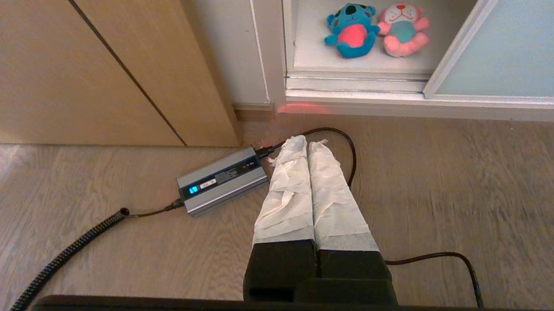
How long is the grey charger box, as best you can tell in cm? Format: JSON
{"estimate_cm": 22.3}
width of the grey charger box in cm? Format: JSON
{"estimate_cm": 10.9}
Tell me how far into the scene the pink plush toy near column 403, row 22 sits, measured from the camera. (in cm) Format: JSON
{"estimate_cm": 79.9}
What depth does the camera see the teal-blue plush toy near column 352, row 37 at in cm? Format: JSON
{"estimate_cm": 79.1}
